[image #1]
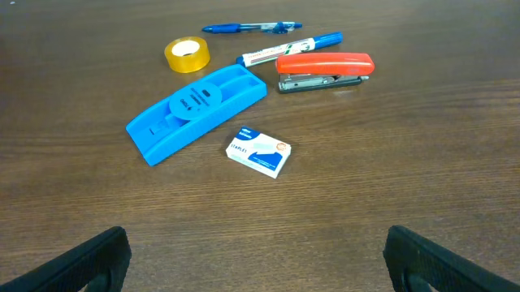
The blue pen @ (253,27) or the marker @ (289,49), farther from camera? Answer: The blue pen is farther.
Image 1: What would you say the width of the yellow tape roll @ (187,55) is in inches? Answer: 2.1in
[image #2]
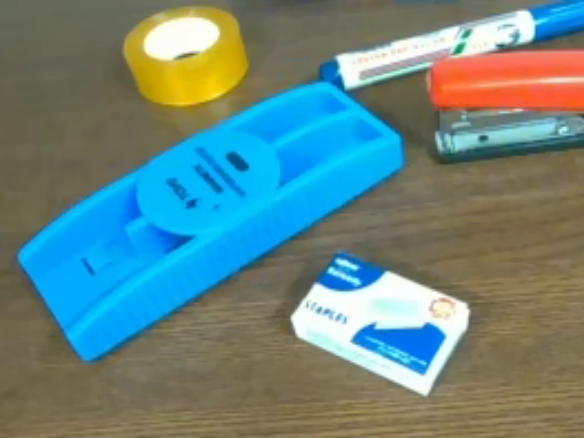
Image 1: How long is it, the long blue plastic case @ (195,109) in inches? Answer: I'd put the long blue plastic case @ (195,109) at 5.5in.
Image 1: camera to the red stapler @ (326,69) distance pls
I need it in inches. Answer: 10.7in.
